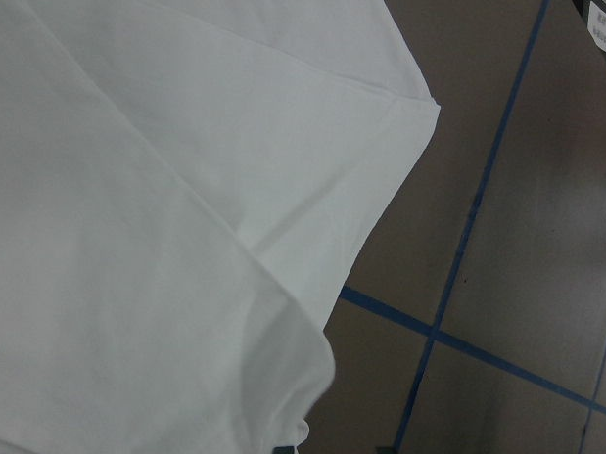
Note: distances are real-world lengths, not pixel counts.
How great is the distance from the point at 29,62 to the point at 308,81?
0.159 metres

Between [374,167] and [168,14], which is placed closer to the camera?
[168,14]

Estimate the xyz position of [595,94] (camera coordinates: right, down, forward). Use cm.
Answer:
(35.5, -16.1, 55.0)

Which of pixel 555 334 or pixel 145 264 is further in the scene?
pixel 555 334

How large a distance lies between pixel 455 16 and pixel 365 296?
24.7cm

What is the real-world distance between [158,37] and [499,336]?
1.366ft

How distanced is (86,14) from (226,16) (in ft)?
0.250

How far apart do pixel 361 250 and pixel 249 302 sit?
4.21 inches

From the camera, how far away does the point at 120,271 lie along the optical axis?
0.235m

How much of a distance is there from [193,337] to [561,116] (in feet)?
1.529

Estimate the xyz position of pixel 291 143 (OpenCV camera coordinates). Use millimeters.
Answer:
(-8, -54, 294)

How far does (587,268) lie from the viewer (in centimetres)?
57.9

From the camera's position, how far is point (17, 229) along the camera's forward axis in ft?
0.680

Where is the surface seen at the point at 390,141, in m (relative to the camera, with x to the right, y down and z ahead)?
(0.066, -0.065, 0.344)

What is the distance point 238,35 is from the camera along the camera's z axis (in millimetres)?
266

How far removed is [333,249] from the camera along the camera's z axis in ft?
1.043

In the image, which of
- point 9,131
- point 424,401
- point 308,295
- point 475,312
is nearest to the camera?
point 9,131

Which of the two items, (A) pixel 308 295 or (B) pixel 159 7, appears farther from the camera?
(A) pixel 308 295

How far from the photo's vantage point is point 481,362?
44.9 cm

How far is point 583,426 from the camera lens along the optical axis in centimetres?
61.6

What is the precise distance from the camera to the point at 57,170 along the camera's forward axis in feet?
0.706

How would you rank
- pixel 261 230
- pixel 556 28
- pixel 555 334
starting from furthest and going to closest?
pixel 555 334
pixel 556 28
pixel 261 230

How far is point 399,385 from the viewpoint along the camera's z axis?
37.9 centimetres
